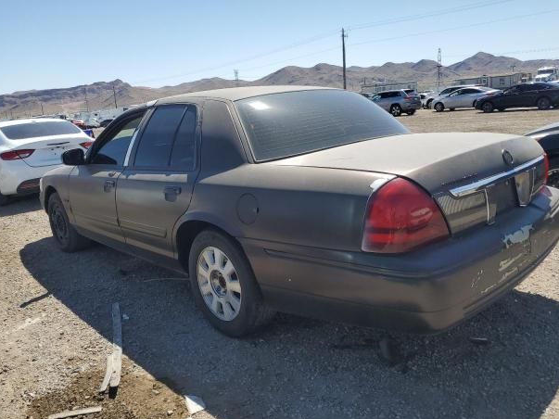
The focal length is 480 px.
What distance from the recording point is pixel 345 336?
10.7 feet

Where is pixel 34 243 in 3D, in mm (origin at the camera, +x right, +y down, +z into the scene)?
(-3220, 445, 6392)

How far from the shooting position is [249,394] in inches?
109

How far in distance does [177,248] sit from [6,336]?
1570 mm

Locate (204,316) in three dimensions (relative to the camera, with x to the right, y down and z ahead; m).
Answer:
(-0.57, 0.82, 3.71)

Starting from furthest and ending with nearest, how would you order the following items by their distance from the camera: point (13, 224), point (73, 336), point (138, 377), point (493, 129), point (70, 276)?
point (493, 129) > point (13, 224) > point (70, 276) > point (73, 336) > point (138, 377)

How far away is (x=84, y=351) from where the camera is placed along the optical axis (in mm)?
3431

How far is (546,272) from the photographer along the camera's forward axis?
13.2 ft

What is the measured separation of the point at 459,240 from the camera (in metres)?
2.46

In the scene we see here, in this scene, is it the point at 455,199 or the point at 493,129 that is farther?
the point at 493,129

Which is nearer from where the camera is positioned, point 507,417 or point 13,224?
point 507,417

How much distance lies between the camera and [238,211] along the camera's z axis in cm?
297

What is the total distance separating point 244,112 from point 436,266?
1691 mm

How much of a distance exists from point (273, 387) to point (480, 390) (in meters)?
1.14

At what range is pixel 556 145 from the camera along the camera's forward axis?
17.3ft

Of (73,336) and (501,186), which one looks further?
(73,336)

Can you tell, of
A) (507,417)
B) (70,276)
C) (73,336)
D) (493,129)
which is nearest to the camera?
(507,417)

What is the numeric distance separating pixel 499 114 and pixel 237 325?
929 inches

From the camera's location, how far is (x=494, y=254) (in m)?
2.52

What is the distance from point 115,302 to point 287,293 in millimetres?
2040

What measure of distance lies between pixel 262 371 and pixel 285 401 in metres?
0.34

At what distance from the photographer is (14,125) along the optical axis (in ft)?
29.8

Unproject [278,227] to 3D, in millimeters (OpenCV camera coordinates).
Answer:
(-5, 102, 2731)
